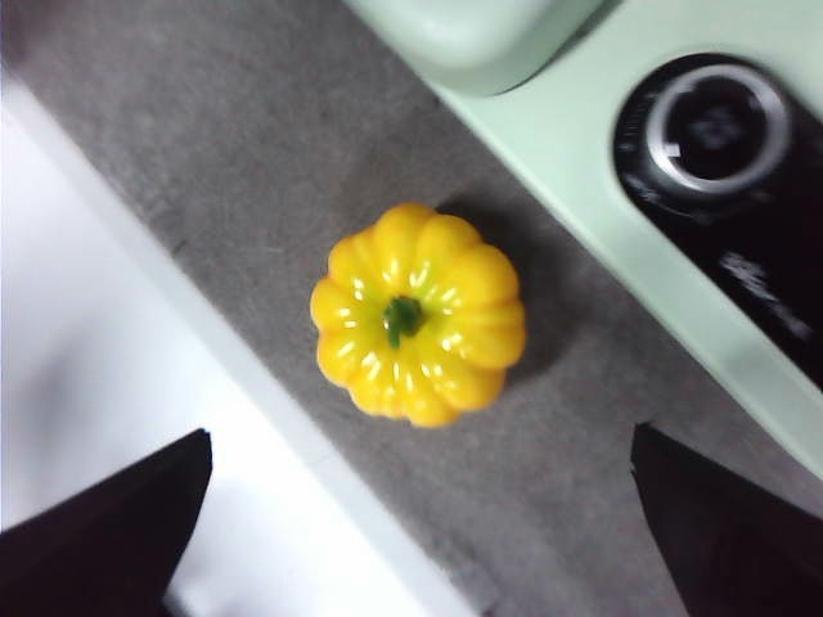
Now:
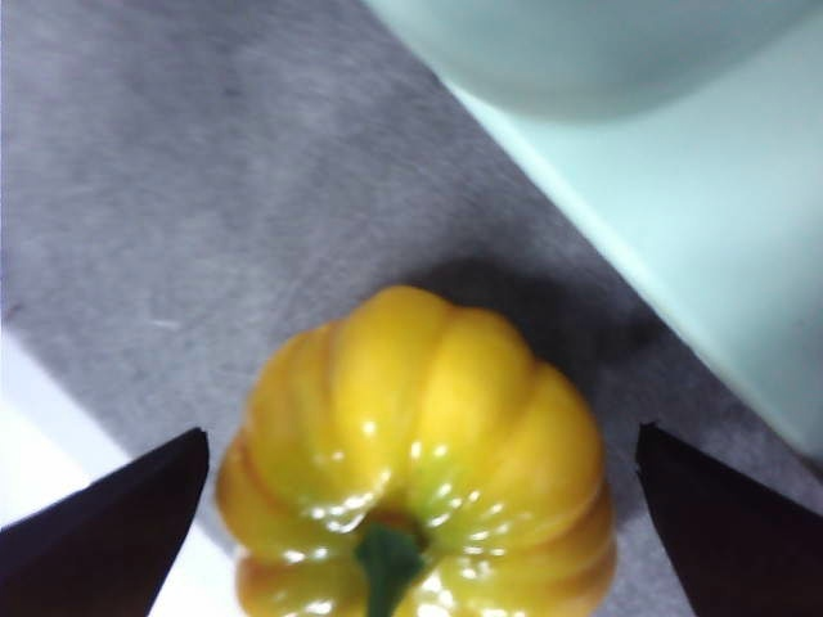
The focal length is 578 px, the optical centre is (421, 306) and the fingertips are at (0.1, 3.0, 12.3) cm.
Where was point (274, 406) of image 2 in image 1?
[344, 254]
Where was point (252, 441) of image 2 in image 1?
[333, 273]
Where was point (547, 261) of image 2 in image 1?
[498, 202]
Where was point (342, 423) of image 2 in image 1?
[378, 259]
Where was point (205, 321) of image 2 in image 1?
[298, 247]
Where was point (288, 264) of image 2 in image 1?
[350, 209]
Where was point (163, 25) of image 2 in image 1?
[289, 78]
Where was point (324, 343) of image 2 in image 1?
[369, 229]
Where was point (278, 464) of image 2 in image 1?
[346, 279]
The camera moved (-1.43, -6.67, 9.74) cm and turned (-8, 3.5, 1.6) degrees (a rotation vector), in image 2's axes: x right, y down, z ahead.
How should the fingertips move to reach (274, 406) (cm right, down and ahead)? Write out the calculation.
Match in image 1: (344, 254)
Lens distortion: small
With the camera's turn undone = (344, 254) rotated by (8, -3.5, -1.6) degrees = (303, 173)
Parallax in y = 173 − 406 = -233 px
Pixels from centre = 173 − 306 = -133 px
Depth = (focal length × move down − pixels from centre × move ahead) / parallax = (578 × (-6.67) − (-133) × 9.74) / (-233) = (-3855.26 − (-1295.42)) / (-233) = -2559.84 / (-233) = 11.0 cm
Right of the camera = (x − centre x) × depth / focal length = (274 − 421) × 11.0 / 578 = -2.8 cm
Down from the camera = (y − centre y) × depth / focal length = (406 − 306) × 11.0 / 578 = 1.9 cm
From the fingertips = (right, down, depth) − fingertips = (-2.8, 1.9, 11.0) − (0.1, 3.0, 12.3) = (-2.9, -1.1, -1.3) cm
Between the fingers? maybe
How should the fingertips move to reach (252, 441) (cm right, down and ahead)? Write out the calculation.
Match in image 1: (333, 273)
Lens distortion: small
With the camera's turn undone = (333, 273) rotated by (8, -3.5, -1.6) degrees = (292, 193)
Parallax in y = 193 − 441 = -248 px
Pixels from centre = 193 − 306 = -113 px
Depth = (focal length × move down − pixels from centre × move ahead) / parallax = (578 × (-6.67) − (-113) × 9.74) / (-248) = (-3855.26 − (-1100.62)) / (-248) = -2754.64 / (-248) = 11.1 cm
Right of the camera = (x − centre x) × depth / focal length = (252 − 421) × 11.1 / 578 = -3.2 cm
Down from the camera = (y − centre y) × depth / focal length = (441 − 306) × 11.1 / 578 = 2.6 cm
From the fingertips = (right, down, depth) − fingertips = (-3.2, 2.6, 11.1) − (0.1, 3.0, 12.3) = (-3.3, -0.4, -1.2) cm
Between the fingers? maybe
